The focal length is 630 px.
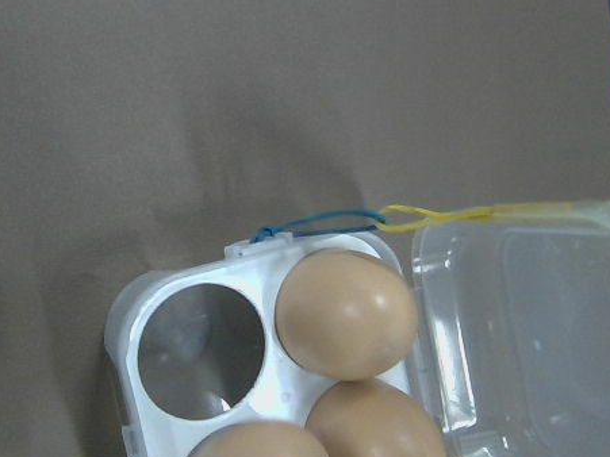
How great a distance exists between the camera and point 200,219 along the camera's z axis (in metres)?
0.228

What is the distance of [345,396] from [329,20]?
0.147m

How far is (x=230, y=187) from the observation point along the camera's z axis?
234mm

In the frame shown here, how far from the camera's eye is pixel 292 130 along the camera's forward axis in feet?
0.810

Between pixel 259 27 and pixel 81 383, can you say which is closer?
pixel 81 383

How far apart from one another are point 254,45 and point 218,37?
0.049ft

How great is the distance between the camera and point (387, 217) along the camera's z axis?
267 mm

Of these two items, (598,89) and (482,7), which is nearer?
(482,7)

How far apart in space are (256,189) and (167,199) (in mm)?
35

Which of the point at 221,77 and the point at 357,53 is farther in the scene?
the point at 357,53

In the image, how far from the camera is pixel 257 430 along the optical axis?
0.633ft

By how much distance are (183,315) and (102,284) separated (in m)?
0.030

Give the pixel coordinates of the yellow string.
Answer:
(453, 215)

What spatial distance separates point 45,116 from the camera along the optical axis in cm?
20.3

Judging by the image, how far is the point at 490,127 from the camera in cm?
29.7

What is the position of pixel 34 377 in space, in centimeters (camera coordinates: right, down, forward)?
(-8.8, 4.9, 20.1)

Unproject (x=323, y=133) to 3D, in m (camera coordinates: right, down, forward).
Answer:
(0.008, -0.038, 0.254)

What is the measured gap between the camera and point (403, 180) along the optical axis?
27.3cm
